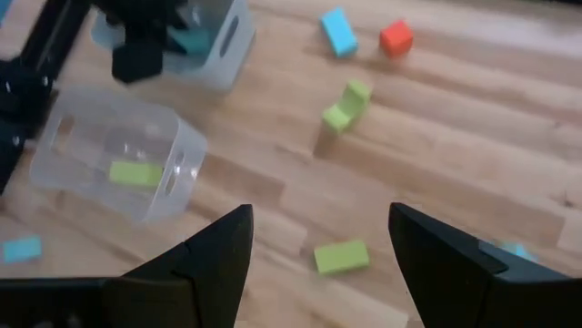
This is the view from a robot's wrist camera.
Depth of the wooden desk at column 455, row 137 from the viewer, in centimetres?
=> about 35.7 cm
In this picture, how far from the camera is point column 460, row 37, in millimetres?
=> about 374 mm
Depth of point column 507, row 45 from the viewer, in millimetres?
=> about 360 mm
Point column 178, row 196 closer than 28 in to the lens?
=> yes
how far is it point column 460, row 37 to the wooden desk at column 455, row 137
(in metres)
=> about 0.131 m
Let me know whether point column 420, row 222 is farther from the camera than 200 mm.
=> no
